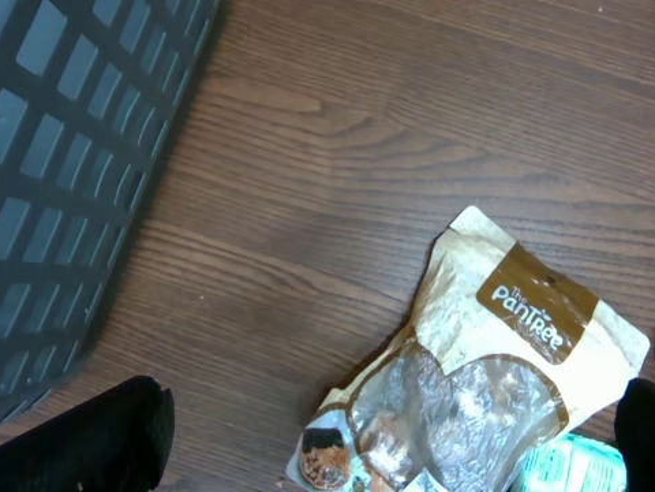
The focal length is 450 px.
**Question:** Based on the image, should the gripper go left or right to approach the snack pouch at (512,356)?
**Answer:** Right

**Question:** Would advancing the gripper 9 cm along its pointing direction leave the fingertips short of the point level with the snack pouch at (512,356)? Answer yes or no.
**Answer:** Yes

